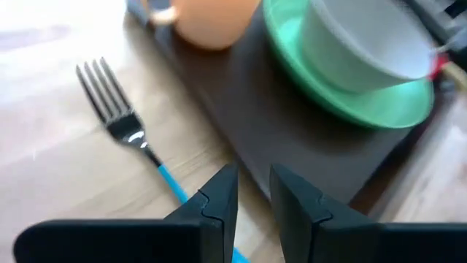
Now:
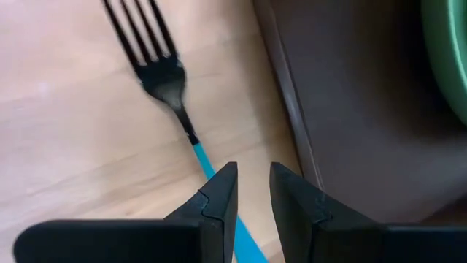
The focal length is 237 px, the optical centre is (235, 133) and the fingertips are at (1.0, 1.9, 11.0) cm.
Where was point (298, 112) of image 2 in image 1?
[231, 132]
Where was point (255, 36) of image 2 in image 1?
[186, 94]
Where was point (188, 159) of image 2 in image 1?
[155, 184]
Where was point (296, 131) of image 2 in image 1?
[234, 145]
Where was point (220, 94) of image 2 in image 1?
[171, 134]
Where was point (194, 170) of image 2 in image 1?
[163, 191]
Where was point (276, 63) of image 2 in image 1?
[206, 103]
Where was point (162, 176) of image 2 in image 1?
[137, 201]
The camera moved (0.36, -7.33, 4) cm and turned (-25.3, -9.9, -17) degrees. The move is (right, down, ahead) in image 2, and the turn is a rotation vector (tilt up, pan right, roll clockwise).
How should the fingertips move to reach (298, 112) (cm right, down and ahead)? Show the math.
Same point in image 1: (231, 132)
Lens distortion: small
Corrected for the turn = (231, 132) rotated by (25.3, 9.9, 17) degrees = (292, 26)
Disparity in y = 26 - 112 = -86 px
Pixels from centre = 26 - 133 = -107 px
Depth = (focal length * move down - pixels from centre * move ahead) / disparity = (237 * (-7.33) - (-107) * 4) / (-86) = (-1737.21 - (-428)) / (-86) = -1309.21 / (-86) = 15.2 cm
Right of the camera = (x - centre x) * depth / focal length = (298 - 235) * 15.2 / 237 = 4.0 cm
Down from the camera = (y - centre y) * depth / focal length = (112 - 133) * 15.2 / 237 = -1.3 cm
From the fingertips = (right, down, depth) - fingertips = (4.0, -1.3, 15.2) - (1.0, 1.9, 11.0) = (3.0, -3.2, 4.2) cm
Is that point where the fingertips would close? no
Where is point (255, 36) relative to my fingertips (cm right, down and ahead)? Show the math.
Same point in image 1: (186, 94)
Lens distortion: small
Corrected for the turn = (186, 94) rotated by (25.3, 9.9, 17) degrees = (256, -37)
Disparity in y = -37 - 36 = -73 px
Pixels from centre = -37 - 133 = -170 px
Depth = (focal length * move down - pixels from centre * move ahead) / disparity = (237 * (-7.33) - (-170) * 4) / (-73) = (-1737.21 - (-680)) / (-73) = -1057.21 / (-73) = 14.5 cm
Right of the camera = (x - centre x) * depth / focal length = (255 - 235) * 14.5 / 237 = 1.2 cm
Down from the camera = (y - centre y) * depth / focal length = (36 - 133) * 14.5 / 237 = -5.9 cm
From the fingertips = (right, down, depth) - fingertips = (1.2, -5.9, 14.5) - (1.0, 1.9, 11.0) = (0.2, -7.8, 3.5) cm
Is that point where the fingertips would close? no
